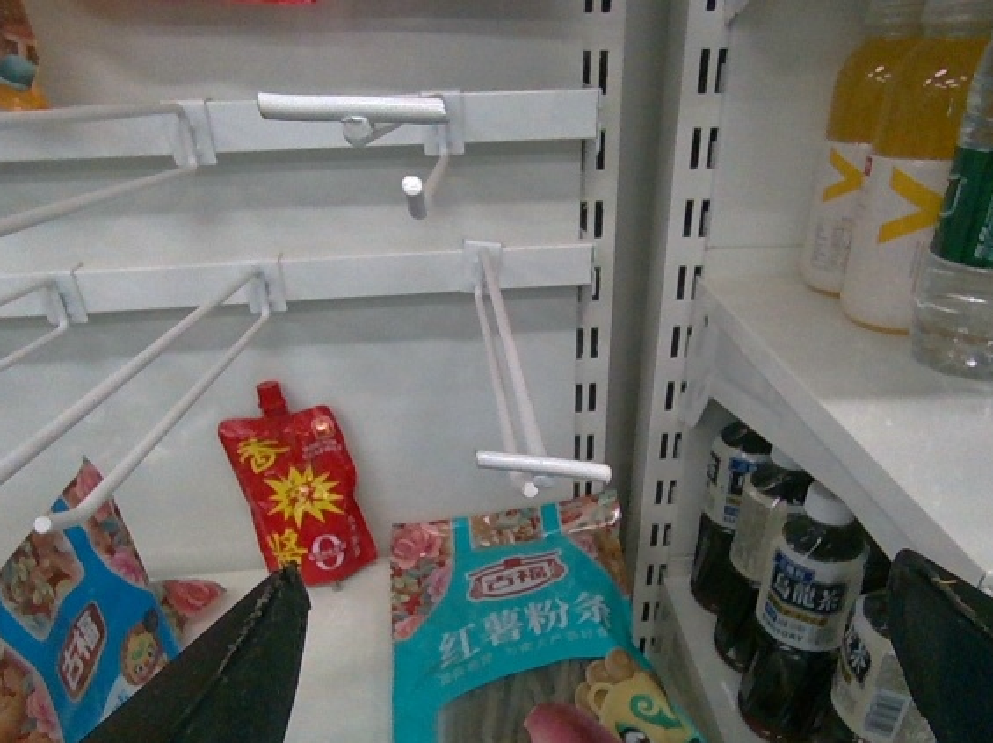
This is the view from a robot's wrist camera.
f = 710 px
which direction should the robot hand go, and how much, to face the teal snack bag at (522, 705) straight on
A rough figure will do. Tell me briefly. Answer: Just 1 centimeter to the left and 29 centimeters down.
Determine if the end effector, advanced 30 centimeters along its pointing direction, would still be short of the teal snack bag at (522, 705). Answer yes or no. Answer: no
